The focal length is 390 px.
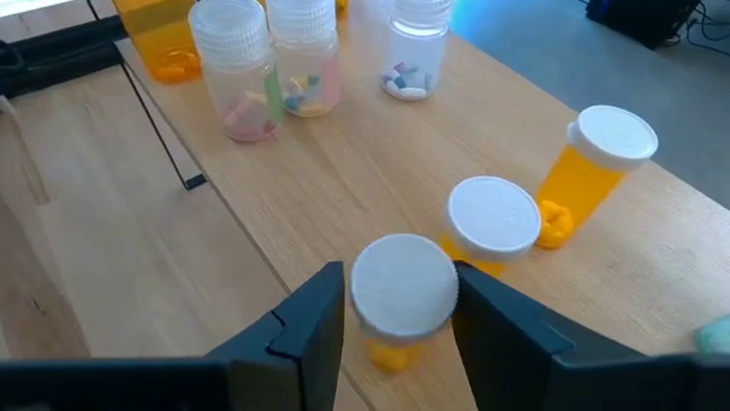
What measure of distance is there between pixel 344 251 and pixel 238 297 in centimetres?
17.2

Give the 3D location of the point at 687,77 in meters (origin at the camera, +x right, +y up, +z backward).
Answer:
(1.699, 0.676, -2.035)

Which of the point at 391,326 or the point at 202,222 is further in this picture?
the point at 202,222

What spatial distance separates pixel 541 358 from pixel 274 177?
0.499 ft

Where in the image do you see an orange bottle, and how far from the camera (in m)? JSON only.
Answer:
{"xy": [402, 297], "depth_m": 0.092}

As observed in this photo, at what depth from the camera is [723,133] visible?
1.78 meters

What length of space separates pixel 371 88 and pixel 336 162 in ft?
0.21

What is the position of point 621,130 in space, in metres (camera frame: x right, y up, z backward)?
(0.087, 0.025, -0.131)

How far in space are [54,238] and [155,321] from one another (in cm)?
12.6

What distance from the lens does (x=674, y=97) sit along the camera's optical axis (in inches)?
75.75

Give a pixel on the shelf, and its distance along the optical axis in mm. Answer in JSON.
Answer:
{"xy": [273, 209], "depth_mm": 178}

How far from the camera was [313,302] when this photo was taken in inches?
3.06

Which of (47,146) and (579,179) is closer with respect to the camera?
(579,179)

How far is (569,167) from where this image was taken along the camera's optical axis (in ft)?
0.47

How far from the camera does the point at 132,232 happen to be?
333 millimetres

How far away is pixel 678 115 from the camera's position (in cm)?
184.3

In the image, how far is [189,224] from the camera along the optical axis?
1.119 feet

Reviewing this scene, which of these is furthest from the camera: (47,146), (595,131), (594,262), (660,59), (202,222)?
(660,59)

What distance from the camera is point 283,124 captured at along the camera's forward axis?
21.1 centimetres
